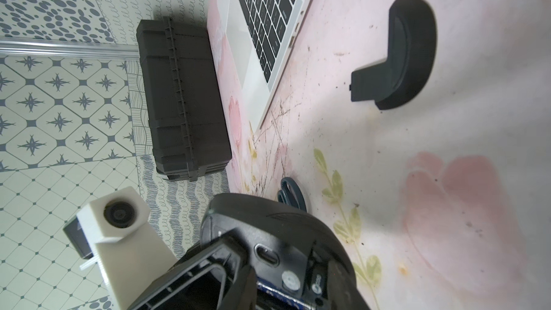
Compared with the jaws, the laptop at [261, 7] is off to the left.
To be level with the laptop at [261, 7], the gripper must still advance 23.8 centimeters.
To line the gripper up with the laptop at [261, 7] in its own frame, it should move 3.8 centimeters to the left and 13.1 centimeters up.
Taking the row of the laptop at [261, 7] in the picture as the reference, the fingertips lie below it.
